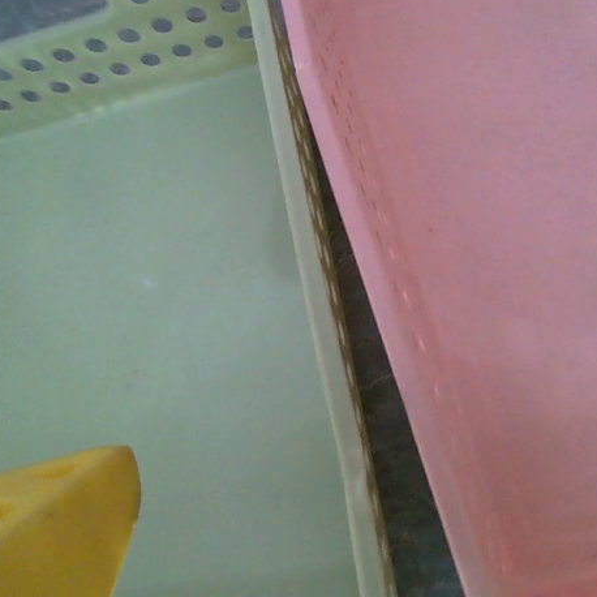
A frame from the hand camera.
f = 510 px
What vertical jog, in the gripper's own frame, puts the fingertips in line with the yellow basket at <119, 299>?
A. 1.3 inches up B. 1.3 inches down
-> B
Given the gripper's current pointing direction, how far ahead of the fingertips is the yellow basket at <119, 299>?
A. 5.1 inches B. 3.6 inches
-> A
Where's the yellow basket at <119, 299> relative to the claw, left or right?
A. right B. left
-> B
